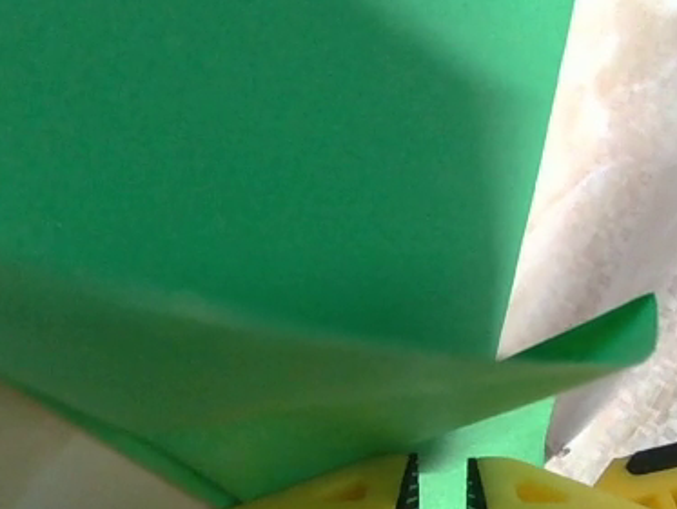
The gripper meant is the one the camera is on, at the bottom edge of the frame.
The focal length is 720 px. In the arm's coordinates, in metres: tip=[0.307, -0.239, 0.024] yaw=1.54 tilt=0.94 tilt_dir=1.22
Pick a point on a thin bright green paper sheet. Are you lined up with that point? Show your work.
Thin bright green paper sheet: at (231, 59)
Going straight down, the gripper lands at: (422, 474)
Gap right in the picture ≈ -0.013 m
Gap up in the picture ≈ 0.064 m
Picture right, in the arm's axes = (cos(yaw), sin(yaw)) = (cos(1.54), sin(1.54)) = (0.031, 1.000)
Picture up, in the arm's axes = (-sin(yaw), cos(yaw)) = (-1.000, 0.031)
Move = gap right × picture right + gap up × picture up = -0.013 × (0.031, 1.000) + 0.064 × (-1.000, 0.031) = (-0.064, -0.011) m
New position = tip + move = (0.307, -0.239) + (-0.064, -0.011) = (0.243, -0.250) m
Distance to move = √((-0.064)² + (-0.011)²) = 0.065 m
Lined up (within 0.02 m)? 0.065 ≥ 0.02, so no
